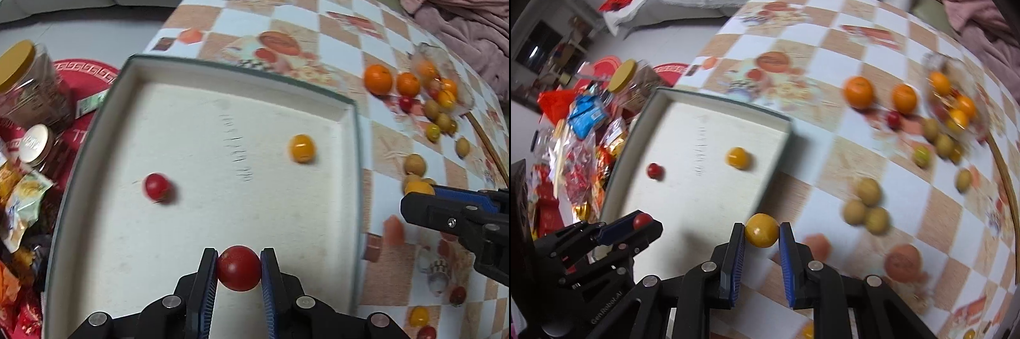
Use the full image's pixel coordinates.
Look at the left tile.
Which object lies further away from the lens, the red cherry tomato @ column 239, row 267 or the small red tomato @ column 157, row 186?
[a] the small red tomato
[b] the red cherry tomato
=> a
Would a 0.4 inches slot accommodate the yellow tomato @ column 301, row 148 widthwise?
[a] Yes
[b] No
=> b
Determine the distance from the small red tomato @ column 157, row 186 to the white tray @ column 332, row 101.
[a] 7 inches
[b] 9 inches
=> a
